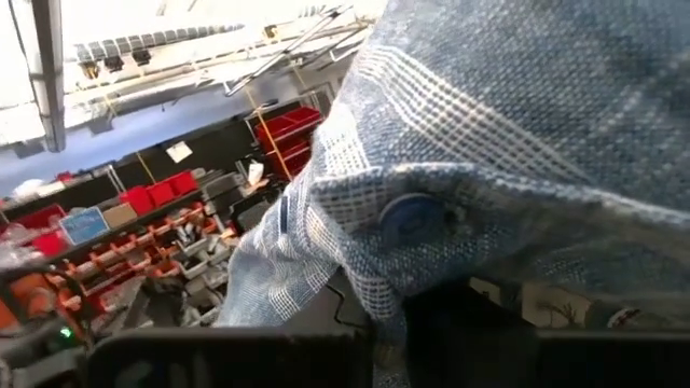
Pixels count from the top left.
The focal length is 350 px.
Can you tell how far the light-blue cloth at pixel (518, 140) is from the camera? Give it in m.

0.061 m

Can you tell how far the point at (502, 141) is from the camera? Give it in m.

0.062 m

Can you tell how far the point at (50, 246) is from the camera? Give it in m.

1.848 m

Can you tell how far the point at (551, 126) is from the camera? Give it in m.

0.061 m

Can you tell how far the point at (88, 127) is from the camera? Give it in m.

3.979 m

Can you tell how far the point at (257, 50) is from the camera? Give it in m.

4.669 m

